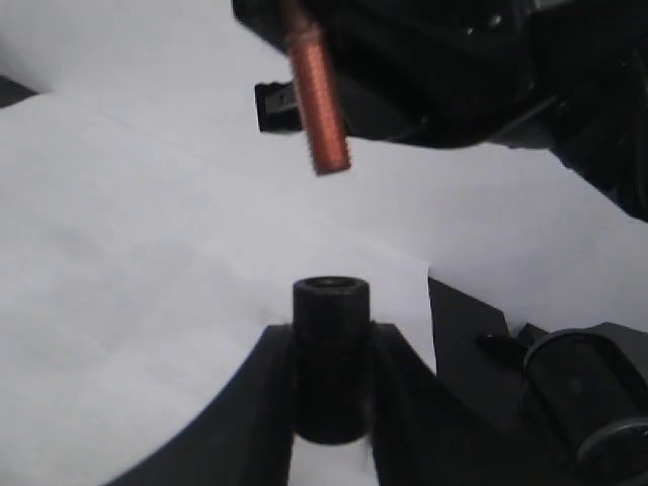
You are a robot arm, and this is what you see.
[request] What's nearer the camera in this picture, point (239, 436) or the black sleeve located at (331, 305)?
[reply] Point (239, 436).
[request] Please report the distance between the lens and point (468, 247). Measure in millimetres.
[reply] 691 millimetres.
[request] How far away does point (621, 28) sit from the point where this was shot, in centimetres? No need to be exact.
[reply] 13 centimetres.
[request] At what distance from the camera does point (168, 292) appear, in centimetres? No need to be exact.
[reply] 48 centimetres.
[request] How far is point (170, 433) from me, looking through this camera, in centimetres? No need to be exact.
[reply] 36 centimetres.
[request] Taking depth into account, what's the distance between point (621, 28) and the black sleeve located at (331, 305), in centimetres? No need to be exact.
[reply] 11 centimetres.
